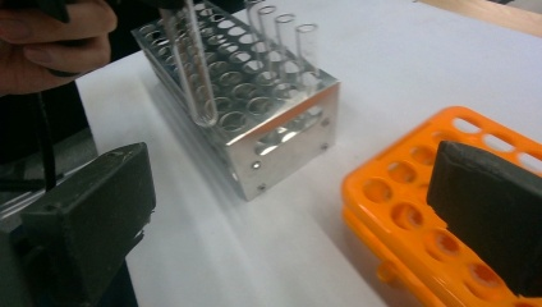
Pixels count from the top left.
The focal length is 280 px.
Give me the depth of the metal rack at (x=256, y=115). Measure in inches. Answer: 8in
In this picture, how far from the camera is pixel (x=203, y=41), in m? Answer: 0.28m
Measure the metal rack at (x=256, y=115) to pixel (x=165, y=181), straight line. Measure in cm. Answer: 13cm
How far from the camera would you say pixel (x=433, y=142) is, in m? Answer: 0.19m
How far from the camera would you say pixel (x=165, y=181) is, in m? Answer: 0.27m
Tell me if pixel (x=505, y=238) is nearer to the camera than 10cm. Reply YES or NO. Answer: YES
